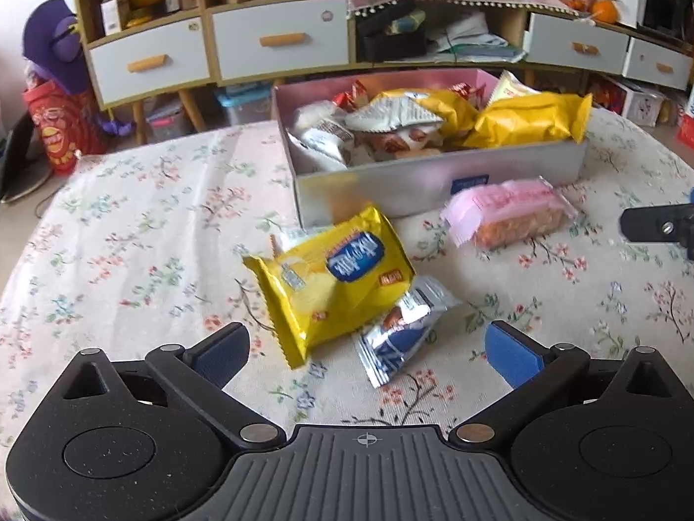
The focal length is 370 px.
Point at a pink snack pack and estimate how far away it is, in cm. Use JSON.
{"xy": [492, 216], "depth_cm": 22.5}
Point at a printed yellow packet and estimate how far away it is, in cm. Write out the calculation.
Location: (344, 277)
Edges: (269, 313), (405, 254)
Apparent span = sqrt((405 - 269)^2 + (313 - 254)^2) = 148 px
Real span ≈ 7.9 cm
Depth = focal length * real span / apparent span = 370 * 7.9 / 148 = 19.8 cm
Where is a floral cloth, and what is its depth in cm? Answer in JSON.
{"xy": [130, 265], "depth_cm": 23.4}
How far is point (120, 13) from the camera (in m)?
0.72
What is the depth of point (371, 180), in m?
0.24
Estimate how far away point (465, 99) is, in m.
0.36
